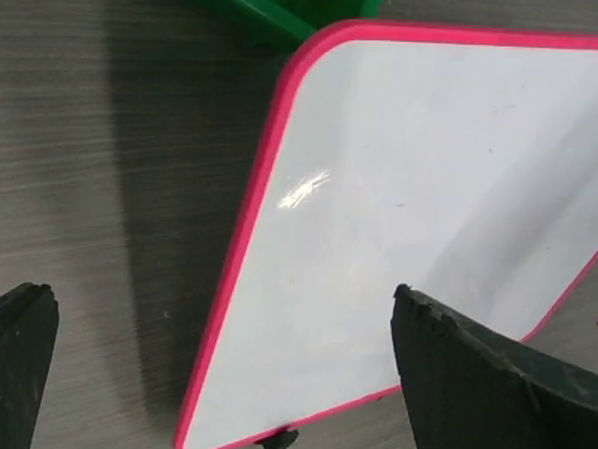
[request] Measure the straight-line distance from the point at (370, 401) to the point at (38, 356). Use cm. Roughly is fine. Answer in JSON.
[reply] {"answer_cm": 39}
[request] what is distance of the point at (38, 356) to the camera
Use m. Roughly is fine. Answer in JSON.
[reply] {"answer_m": 0.13}
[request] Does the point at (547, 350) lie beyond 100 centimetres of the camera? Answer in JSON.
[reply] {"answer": false}
